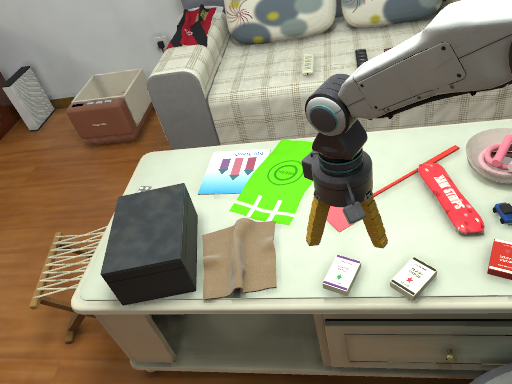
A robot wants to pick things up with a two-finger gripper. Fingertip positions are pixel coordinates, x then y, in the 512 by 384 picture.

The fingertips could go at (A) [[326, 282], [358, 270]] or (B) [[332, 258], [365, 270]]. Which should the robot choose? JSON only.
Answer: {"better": "B", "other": "too_narrow"}

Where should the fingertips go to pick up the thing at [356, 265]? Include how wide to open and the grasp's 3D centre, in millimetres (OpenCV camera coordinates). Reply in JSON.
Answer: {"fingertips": [[326, 271], [359, 282]], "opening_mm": 81, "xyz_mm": [201, 197, 1003]}

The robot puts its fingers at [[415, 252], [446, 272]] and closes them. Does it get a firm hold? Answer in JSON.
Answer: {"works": false, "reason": "misses"}

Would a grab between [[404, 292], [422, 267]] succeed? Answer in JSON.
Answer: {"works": false, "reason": "too_narrow"}

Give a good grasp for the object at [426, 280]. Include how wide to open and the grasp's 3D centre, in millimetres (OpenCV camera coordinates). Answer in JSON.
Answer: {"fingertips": [[398, 270], [430, 289]], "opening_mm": 81, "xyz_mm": [351, 195, 960]}

